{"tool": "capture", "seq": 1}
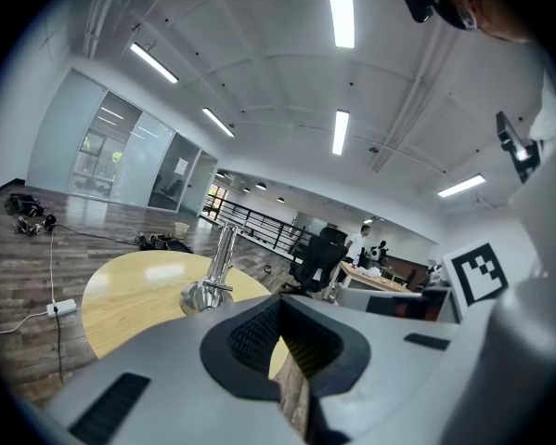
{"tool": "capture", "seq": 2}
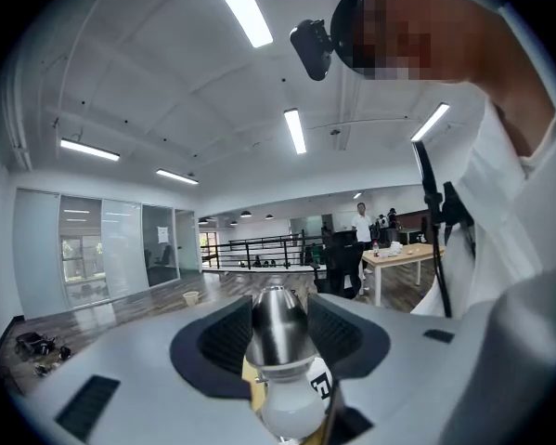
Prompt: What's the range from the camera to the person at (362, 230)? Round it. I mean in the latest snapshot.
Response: roughly 9 feet

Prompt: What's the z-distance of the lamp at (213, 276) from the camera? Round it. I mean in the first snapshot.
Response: roughly 1 foot

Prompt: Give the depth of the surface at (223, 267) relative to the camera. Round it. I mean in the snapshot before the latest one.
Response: roughly 1 foot

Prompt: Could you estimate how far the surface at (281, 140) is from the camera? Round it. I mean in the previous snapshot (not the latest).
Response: roughly 14 feet

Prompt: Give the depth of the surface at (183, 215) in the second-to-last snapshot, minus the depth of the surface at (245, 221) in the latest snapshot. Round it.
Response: -5 feet

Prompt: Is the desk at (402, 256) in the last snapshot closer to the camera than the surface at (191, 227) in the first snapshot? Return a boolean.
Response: true

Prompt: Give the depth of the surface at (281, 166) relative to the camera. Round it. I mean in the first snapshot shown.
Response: roughly 14 feet

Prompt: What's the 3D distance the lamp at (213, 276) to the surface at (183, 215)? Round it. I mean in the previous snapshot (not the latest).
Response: roughly 16 feet

